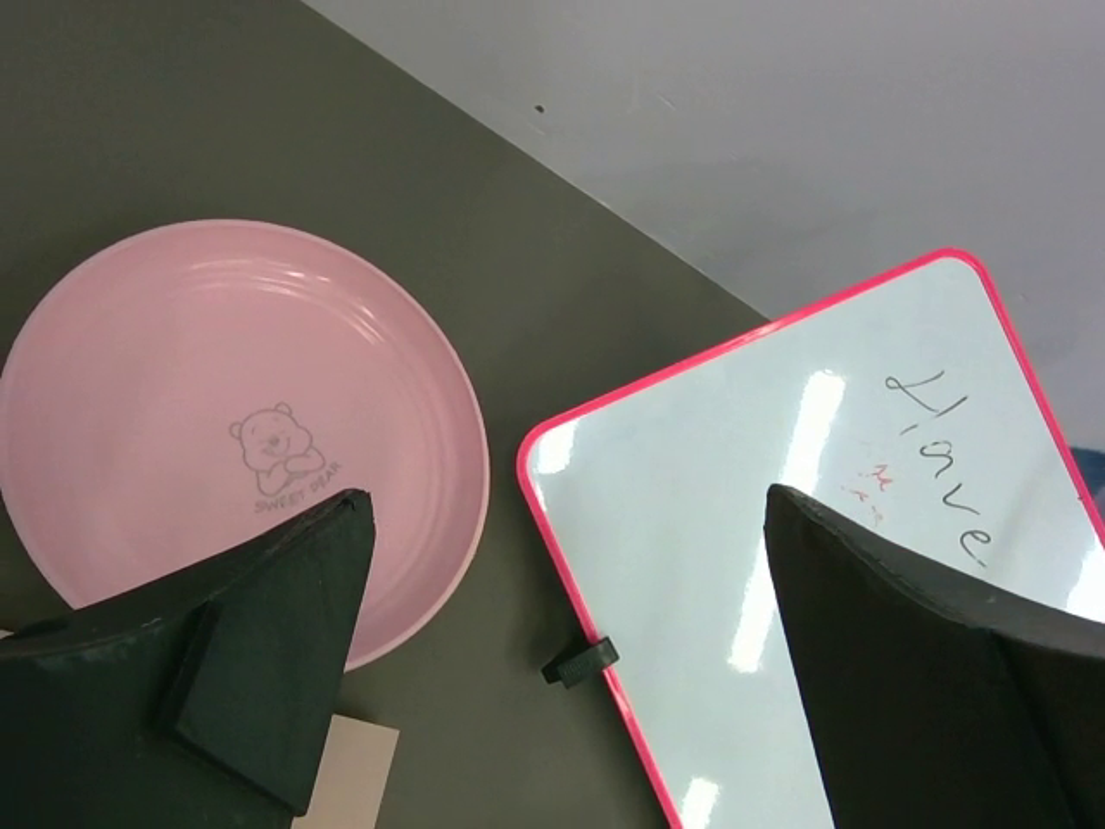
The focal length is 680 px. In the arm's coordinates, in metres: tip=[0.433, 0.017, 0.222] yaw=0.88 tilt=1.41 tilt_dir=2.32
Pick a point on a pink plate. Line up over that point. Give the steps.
Pink plate: at (220, 375)
Where the gripper would land: (284, 633)
Error right in the picture: about -0.053 m
Error up in the picture: about 0.097 m
Picture right, in the arm's axes = (cos(yaw), sin(yaw)) = (cos(0.88), sin(0.88)) = (0.637, 0.771)
Picture up, in the arm's axes = (-sin(yaw), cos(yaw)) = (-0.771, 0.637)
Move = error right * picture right + error up * picture up = -0.053 * (0.637, 0.771) + 0.097 * (-0.771, 0.637) = (-0.109, 0.021) m
Goal = tip + move = (0.433, 0.017) + (-0.109, 0.021) = (0.324, 0.038) m
Distance to move = sqrt((-0.109)^2 + 0.021^2) = 0.111 m
Already lined up (within 0.02 m)? 0.111 >= 0.02, so no
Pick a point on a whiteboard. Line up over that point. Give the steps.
Whiteboard: at (888, 401)
Where the gripper would land: (284, 633)
Error right in the picture: about 0.259 m
Error up in the picture: about 0.132 m
Picture right, in the arm's axes = (cos(yaw), sin(yaw)) = (cos(0.88), sin(0.88)) = (0.637, 0.771)
Picture up, in the arm's axes = (-sin(yaw), cos(yaw)) = (-0.771, 0.637)
Move = error right * picture right + error up * picture up = 0.259 * (0.637, 0.771) + 0.132 * (-0.771, 0.637) = (0.063, 0.284) m
Goal = tip + move = (0.433, 0.017) + (0.063, 0.284) = (0.496, 0.301) m
Distance to move = sqrt(0.063^2 + 0.284^2) = 0.291 m
Already lined up (within 0.02 m)? 0.291 >= 0.02, so no
